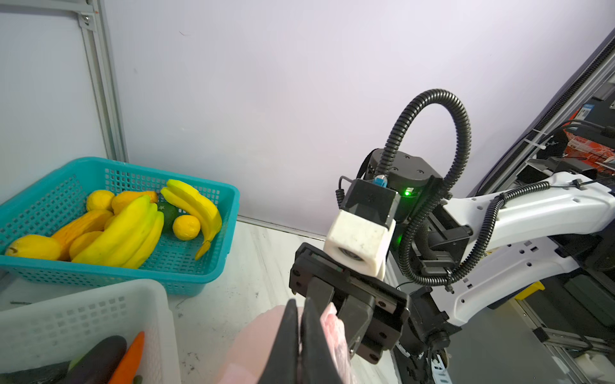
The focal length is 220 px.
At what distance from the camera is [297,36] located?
44.2 cm

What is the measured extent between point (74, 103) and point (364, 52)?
603mm

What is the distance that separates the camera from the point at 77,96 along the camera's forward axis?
43.9cm

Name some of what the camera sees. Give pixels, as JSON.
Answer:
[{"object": "pink bag", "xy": [250, 352]}]

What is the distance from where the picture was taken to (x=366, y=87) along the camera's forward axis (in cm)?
49.5

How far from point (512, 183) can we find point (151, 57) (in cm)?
94.8

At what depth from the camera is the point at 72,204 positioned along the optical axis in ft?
1.467

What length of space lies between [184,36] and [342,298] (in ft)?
1.742

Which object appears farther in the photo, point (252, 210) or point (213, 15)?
point (252, 210)

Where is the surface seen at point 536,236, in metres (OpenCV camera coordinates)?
(0.283, 0.054, 0.260)

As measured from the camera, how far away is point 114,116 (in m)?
0.509

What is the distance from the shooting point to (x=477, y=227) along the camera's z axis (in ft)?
0.808

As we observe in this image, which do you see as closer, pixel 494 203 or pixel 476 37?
pixel 494 203

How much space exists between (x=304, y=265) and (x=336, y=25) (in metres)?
0.448

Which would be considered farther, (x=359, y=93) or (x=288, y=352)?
(x=359, y=93)

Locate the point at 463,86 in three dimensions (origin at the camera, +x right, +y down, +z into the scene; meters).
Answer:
(0.372, -0.222, 0.498)

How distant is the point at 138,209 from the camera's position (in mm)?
405

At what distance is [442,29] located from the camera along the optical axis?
439mm
